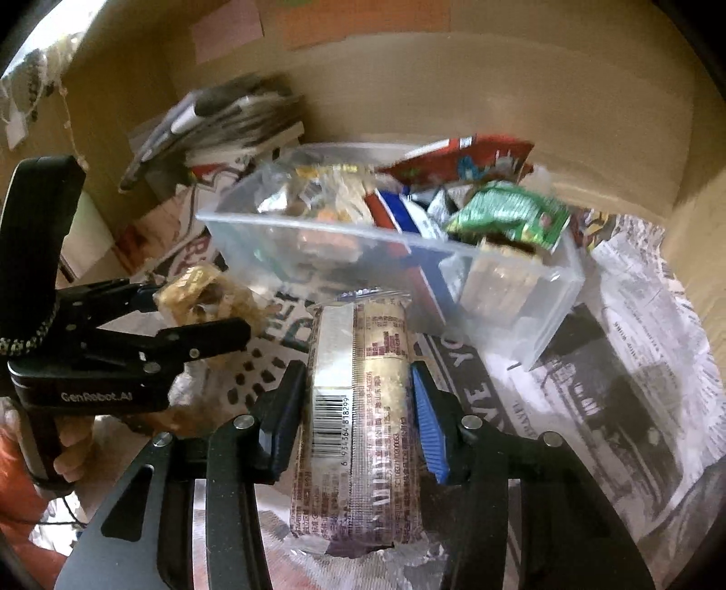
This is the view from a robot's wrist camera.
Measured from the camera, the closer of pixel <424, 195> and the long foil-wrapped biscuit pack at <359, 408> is the long foil-wrapped biscuit pack at <359, 408>.
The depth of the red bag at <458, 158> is 131 millimeters.
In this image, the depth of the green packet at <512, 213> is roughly 116 millimeters.
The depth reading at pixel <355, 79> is 255 millimeters.
